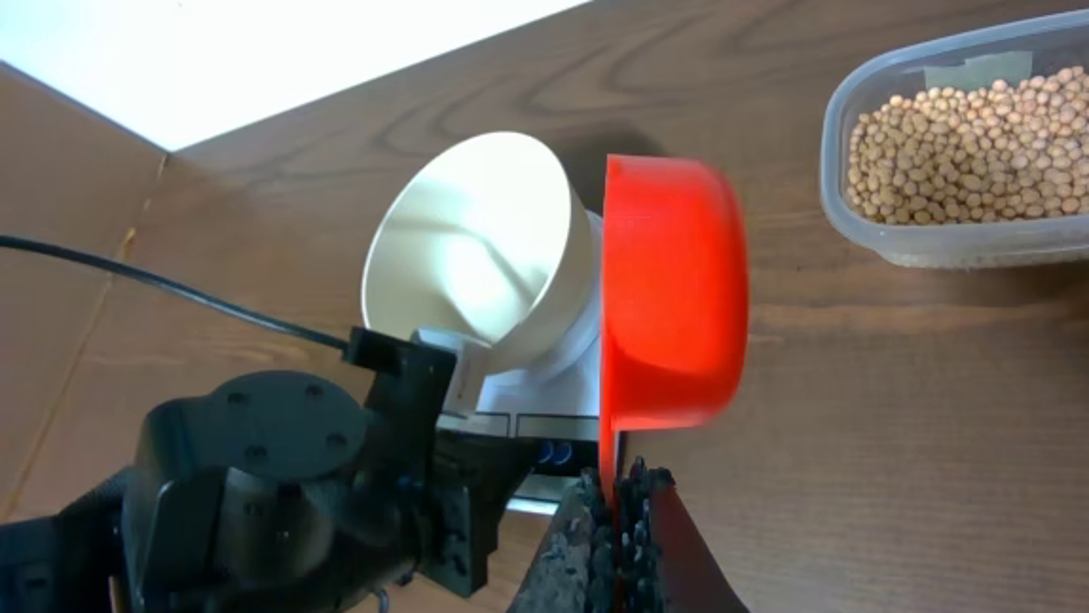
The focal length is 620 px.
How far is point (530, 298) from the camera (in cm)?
44.3
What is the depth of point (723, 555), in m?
0.35
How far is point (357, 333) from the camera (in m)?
0.31
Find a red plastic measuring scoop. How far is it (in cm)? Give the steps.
Location: (672, 215)
Edges: (603, 329), (747, 331)
Size in the image = √((747 − 603)² + (331 − 329)²) = 144 px
True size ≈ 2.3 cm
Depth = focal length × true size ÷ size in the image = 620 × 2.3 ÷ 144 = 9.9 cm
